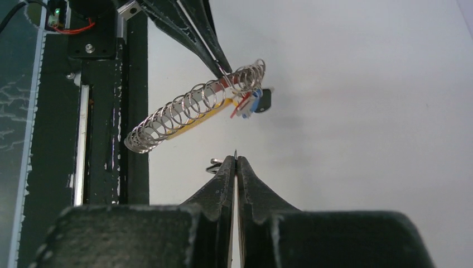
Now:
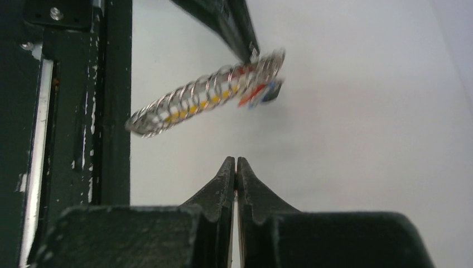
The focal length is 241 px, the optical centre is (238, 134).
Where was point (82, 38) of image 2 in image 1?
[109, 65]
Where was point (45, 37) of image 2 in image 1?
[83, 67]
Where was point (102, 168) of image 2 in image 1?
[128, 169]
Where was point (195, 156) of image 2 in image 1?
[202, 156]
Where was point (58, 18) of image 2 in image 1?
[91, 51]
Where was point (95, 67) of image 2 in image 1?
[119, 88]
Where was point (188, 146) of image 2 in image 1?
[195, 149]
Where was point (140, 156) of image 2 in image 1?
[156, 158]
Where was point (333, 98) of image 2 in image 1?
[333, 98]
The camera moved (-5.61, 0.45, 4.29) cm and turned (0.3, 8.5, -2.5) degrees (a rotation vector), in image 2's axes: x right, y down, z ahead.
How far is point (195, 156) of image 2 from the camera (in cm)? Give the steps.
Match in image 1: (202, 156)
Lens distortion: small
Corrected for the turn = (202, 156) rotated by (-0.3, -8.5, 2.5) degrees = (163, 156)
Parallax in x = 163 − 195 = -32 px
Pixels from centre = 163 − 238 = -75 px
Depth = (focal length × move right − pixels from centre × move ahead) ÷ parallax = (241 × (-5.61) − (-75) × 4.29) ÷ (-32) = (-1352.01 − (-321.75)) ÷ (-32) = -1030.26 ÷ (-32) = 32.2 cm
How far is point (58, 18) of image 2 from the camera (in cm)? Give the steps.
Match in image 1: (91, 51)
Lens distortion: small
Corrected for the turn = (91, 51) rotated by (-0.3, -8.5, 2.5) degrees = (41, 35)
Parallax in x = 41 − 58 = -17 px
Pixels from centre = 41 − 238 = -197 px
Depth = (focal length × move right − pixels from centre × move ahead) ÷ parallax = (241 × (-5.61) − (-197) × 4.29) ÷ (-17) = (-1352.01 − (-845.13)) ÷ (-17) = -506.88 ÷ (-17) = 29.8 cm
